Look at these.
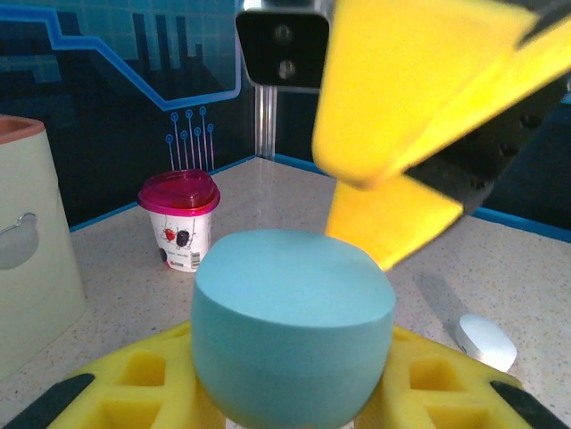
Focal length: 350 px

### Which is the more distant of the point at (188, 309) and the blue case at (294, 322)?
The point at (188, 309)

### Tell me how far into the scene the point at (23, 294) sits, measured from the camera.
30.0 cm

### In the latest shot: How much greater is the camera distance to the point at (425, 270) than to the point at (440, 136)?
40.5 cm

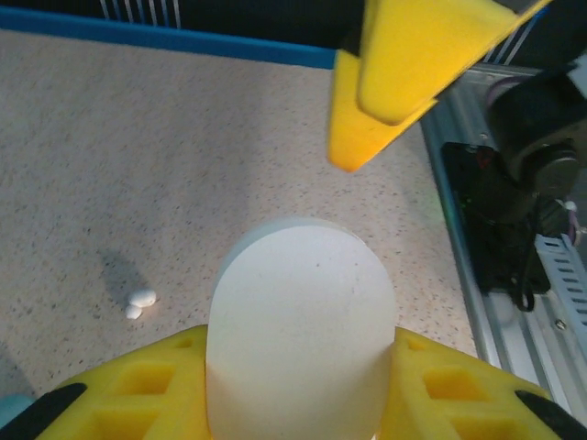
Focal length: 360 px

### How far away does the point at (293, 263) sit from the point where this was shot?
7.2 cm

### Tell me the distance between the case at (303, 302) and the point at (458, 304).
30.3 cm

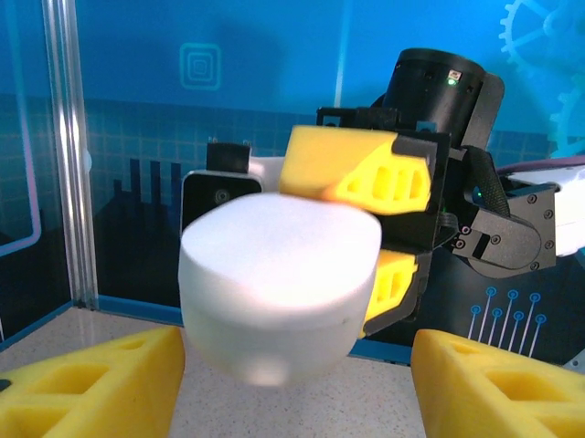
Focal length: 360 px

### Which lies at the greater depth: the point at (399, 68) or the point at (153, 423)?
The point at (399, 68)

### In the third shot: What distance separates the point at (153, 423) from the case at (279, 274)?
5.0 cm

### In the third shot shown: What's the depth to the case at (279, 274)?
5.9 cm

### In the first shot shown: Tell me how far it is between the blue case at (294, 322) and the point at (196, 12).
72.3 cm

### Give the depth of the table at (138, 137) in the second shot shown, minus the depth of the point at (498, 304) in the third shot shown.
-22.2 cm

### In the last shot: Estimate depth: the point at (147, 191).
69.9 cm

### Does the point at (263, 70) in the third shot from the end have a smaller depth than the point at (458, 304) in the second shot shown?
Yes

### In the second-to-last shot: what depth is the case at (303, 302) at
7.2 cm

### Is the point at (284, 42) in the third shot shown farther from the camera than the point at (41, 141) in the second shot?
Yes

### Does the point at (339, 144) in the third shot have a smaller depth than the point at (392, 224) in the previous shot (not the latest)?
Yes

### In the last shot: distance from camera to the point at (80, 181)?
70.1 cm

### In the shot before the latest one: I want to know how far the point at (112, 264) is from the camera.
31.5 cm

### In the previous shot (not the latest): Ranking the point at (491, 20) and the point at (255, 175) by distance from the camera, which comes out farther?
The point at (255, 175)

